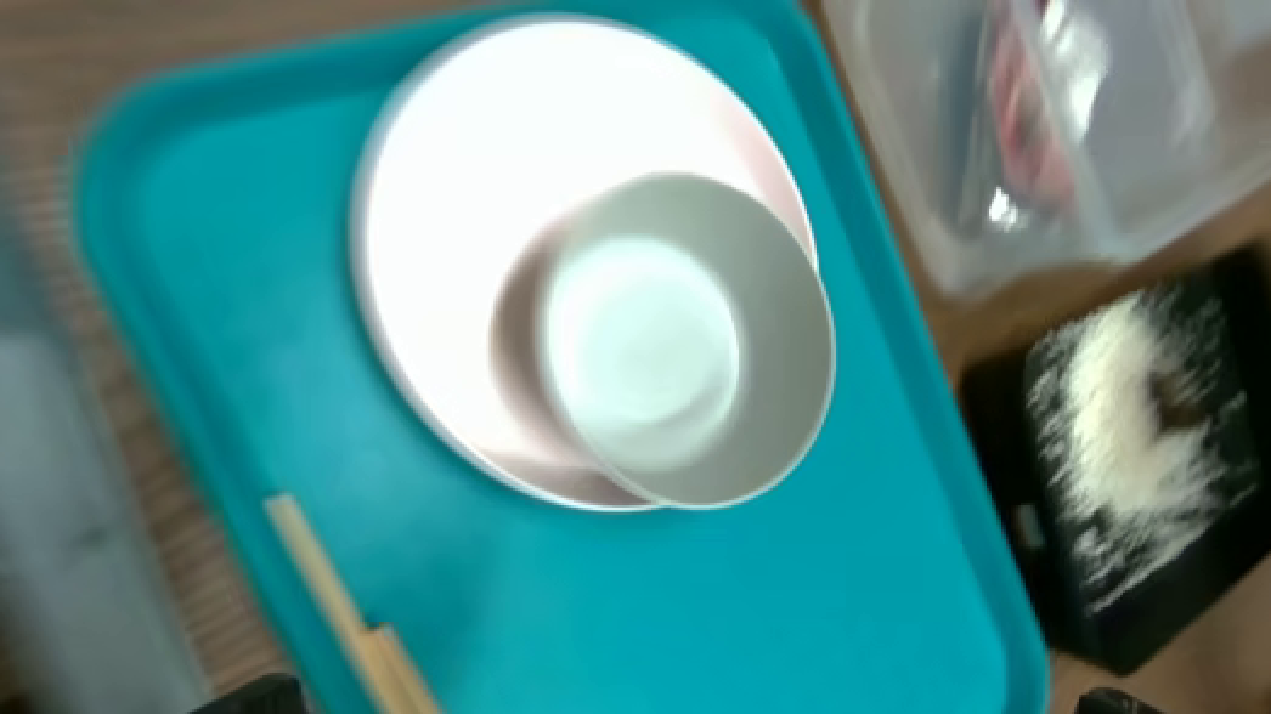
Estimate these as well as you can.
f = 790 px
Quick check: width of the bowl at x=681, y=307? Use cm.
My estimate is 11.5 centimeters.
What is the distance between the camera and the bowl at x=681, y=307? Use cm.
Roughly 32.7 centimeters from the viewpoint.
